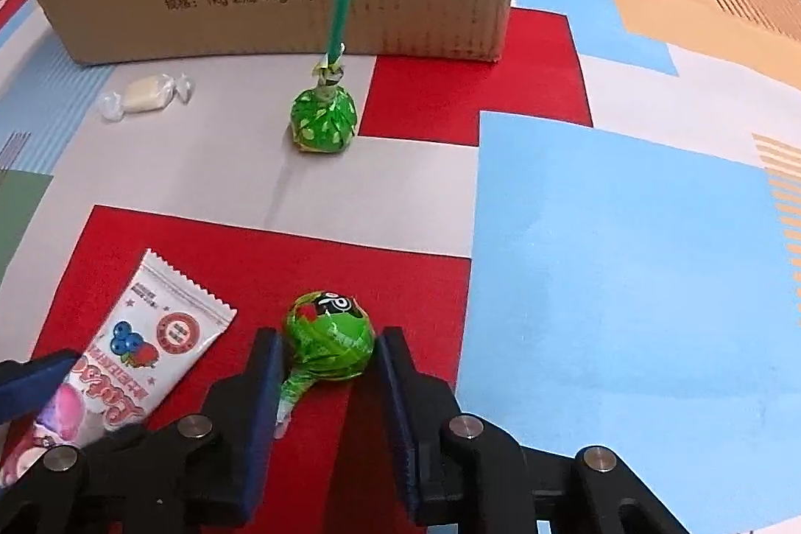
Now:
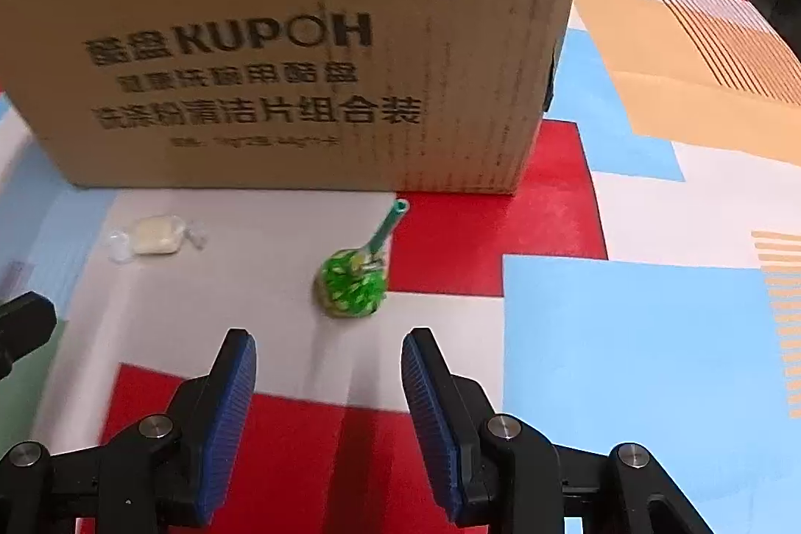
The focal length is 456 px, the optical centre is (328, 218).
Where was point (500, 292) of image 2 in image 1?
[476, 142]
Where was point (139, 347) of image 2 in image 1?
[116, 191]
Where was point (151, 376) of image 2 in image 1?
[122, 213]
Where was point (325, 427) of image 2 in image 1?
[286, 258]
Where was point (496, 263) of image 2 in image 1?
[473, 117]
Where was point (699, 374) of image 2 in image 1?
[697, 253]
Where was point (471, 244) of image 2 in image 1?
[448, 99]
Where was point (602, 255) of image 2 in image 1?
[586, 122]
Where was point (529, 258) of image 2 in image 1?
[508, 116]
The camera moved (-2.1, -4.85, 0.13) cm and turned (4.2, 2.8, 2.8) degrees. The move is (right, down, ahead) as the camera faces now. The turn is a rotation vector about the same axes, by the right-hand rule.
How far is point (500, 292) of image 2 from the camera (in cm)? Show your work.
In image 1: (476, 142)
Lens distortion: too large to triangulate
Depth ≈ 16.9 cm
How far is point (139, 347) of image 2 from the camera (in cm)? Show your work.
In image 1: (116, 191)
Lens distortion: too large to triangulate
Depth ≈ 17.4 cm
